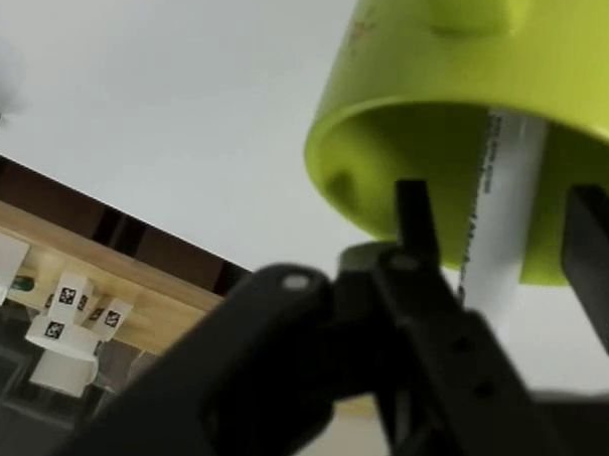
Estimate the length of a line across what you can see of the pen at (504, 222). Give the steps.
Physical size ≈ 1.4 cm
Opposite edges: (471, 215), (528, 227)
Size in pixels = √((528 − 471)² + (227 − 215)²) = 58 px
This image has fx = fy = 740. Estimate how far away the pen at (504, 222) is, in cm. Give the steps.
Distance = focal length × physical size ÷ size in pixels = 740 × 1.4 ÷ 58 = 17.9 cm
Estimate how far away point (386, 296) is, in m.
0.12
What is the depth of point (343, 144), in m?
0.19
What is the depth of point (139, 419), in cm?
9.0
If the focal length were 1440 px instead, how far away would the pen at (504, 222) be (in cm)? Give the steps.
Distance = focal length × physical size ÷ size in pixels = 1440 × 1.4 ÷ 58 = 34.8 cm
